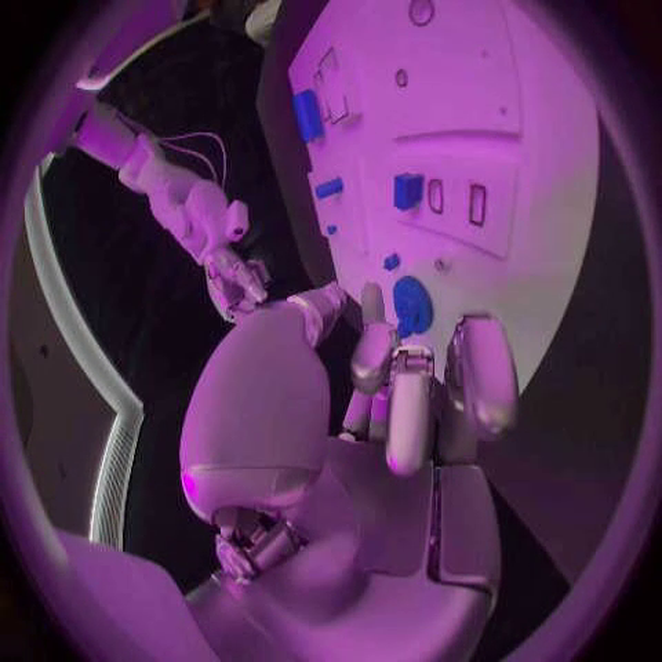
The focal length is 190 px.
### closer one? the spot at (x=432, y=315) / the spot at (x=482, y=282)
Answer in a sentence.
It looks like the spot at (x=482, y=282) is nearer.

